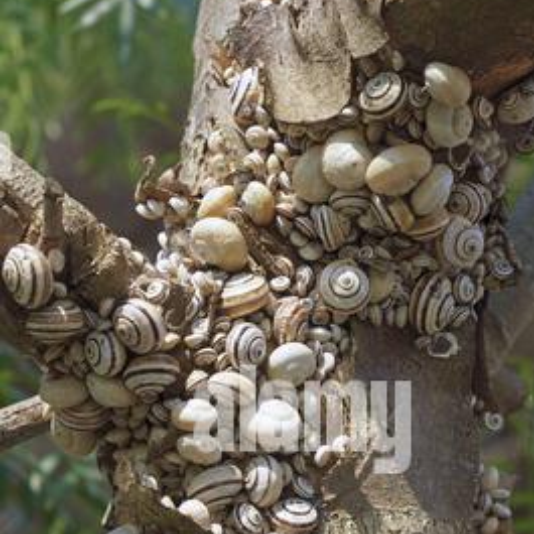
Query: Guess the length of the white snail shell at pixel x=397, y=170. (Unit: millimetres)
Result: 18 mm
